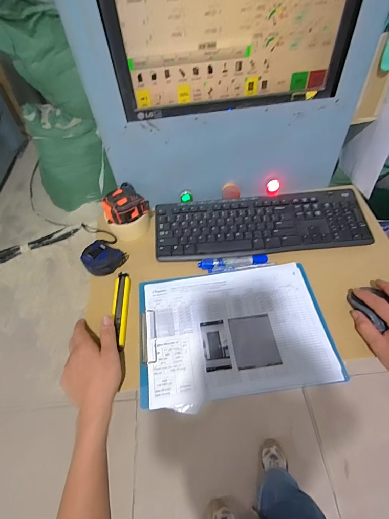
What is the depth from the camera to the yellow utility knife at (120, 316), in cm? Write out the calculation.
Edge pixels: (126, 273), (119, 350)
Real size parallel to the image plane ≈ 13.9 cm
Size in pixels = √((126 − 119)² + (350 − 273)²) = 77 px
Focal length ≈ 300 px
Distance from the camera = focal length × real size / size in pixels = 300 × 13.9 / 77 = 54.2 cm
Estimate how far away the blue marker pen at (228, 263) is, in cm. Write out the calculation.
Edge pixels: (197, 266), (267, 260)
Real size parallel to the image plane ≈ 13.8 cm
Size in pixels = √((267 − 197)² + (266 − 260)²) = 70 px
Distance from the camera = focal length × real size / size in pixels = 300 × 13.8 / 70 = 59.1 cm
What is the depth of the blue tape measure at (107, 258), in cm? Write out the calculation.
Edge pixels: (89, 272), (118, 249)
Real size parallel to the image plane ≈ 7.5 cm
Size in pixels = √((118 − 89)² + (272 − 249)²) = 37 px
Distance from the camera = focal length × real size / size in pixels = 300 × 7.5 / 37 = 60.8 cm
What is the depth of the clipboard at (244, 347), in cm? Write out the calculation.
Edge pixels: (140, 403), (347, 372)
Real size parallel to the image plane ≈ 36.0 cm
Size in pixels = √((347 − 140)² + (403 − 372)²) = 209 px
Distance from the camera = focal length × real size / size in pixels = 300 × 36.0 / 209 = 51.7 cm
